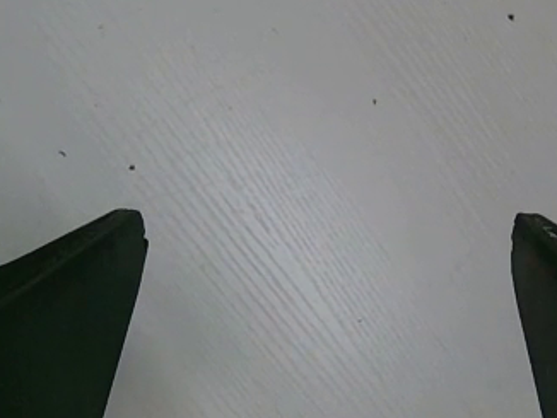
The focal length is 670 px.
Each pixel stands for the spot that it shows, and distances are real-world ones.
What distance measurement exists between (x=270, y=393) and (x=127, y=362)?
6.2 centimetres

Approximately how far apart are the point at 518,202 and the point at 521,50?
86 millimetres

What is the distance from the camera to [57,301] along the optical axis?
114mm

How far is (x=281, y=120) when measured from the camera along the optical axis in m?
0.31

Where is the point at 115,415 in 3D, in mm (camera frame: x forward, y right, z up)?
(278, -63, -80)

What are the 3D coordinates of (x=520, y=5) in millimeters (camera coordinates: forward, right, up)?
(359, 136, 115)

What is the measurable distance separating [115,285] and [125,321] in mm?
12

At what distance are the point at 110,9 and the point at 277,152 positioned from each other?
96 mm

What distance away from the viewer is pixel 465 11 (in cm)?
34.7

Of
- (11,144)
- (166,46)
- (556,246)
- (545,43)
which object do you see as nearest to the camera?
(556,246)

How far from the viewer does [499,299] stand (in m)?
0.34

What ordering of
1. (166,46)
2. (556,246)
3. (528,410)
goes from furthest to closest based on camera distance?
(528,410) > (166,46) > (556,246)

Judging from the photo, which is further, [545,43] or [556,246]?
[545,43]

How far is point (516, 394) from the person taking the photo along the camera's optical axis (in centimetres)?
33.4

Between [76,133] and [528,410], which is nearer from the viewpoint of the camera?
[76,133]

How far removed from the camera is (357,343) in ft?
1.02

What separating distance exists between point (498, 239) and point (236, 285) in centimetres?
13.8

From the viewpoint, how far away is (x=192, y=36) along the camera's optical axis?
301 millimetres

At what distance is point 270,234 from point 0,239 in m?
0.11

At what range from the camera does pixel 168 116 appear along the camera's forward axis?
295 mm

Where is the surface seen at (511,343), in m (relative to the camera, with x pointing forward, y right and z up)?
(0.336, 0.118, -0.068)

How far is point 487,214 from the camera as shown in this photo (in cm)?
33.9

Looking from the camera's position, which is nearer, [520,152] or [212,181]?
[212,181]
